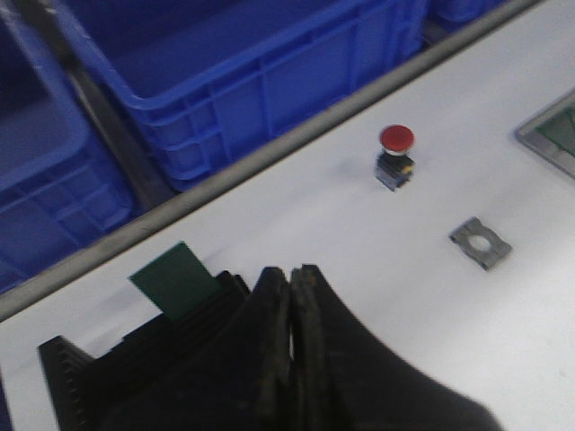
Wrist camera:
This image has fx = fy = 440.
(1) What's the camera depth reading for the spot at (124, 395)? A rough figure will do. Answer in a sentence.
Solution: The depth of the spot at (124, 395) is 41 cm.
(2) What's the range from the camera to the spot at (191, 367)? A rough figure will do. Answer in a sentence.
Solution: The range from the camera to the spot at (191, 367) is 7 cm.
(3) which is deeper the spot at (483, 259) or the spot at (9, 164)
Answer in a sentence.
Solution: Measured from the camera, the farther of the spot at (483, 259) and the spot at (9, 164) is the spot at (9, 164).
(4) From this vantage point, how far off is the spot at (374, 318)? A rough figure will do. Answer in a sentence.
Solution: Along the camera's viewing axis, the spot at (374, 318) is 45 cm out.
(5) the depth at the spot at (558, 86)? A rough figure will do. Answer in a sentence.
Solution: Measured from the camera, the spot at (558, 86) is 62 cm away.
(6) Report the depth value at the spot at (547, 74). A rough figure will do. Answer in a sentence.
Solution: From the lens, the spot at (547, 74) is about 64 cm away.
